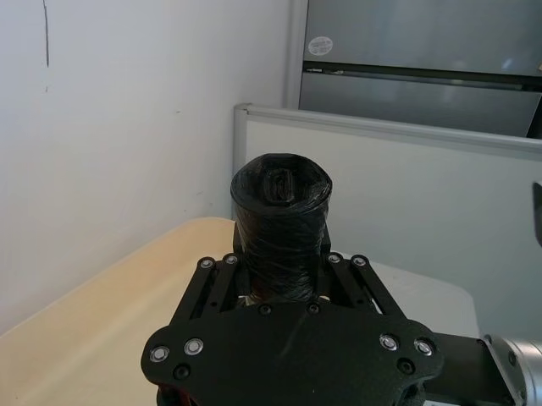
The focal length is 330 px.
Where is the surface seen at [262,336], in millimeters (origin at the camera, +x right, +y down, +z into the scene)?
(-3, 48, 122)

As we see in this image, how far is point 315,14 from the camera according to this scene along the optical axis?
943mm

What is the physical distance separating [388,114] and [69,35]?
32.45 inches

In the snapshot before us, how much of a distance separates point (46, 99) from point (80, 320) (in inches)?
10.41

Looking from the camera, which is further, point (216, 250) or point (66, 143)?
point (216, 250)

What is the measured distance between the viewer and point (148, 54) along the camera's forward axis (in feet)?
1.610

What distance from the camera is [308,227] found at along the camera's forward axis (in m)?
0.149

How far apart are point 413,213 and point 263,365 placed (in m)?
0.673

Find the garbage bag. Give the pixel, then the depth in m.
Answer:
(279,220), 0.145 m

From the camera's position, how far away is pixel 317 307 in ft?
0.447

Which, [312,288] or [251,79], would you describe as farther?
[251,79]

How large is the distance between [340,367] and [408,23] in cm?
99.5

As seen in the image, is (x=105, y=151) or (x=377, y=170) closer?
(x=105, y=151)

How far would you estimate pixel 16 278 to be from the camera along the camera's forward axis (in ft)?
1.264

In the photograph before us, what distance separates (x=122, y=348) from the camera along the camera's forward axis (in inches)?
16.47

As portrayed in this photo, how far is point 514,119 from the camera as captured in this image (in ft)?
2.845

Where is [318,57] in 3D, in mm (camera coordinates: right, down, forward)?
(141, -431, 976)

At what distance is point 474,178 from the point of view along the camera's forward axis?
644 mm
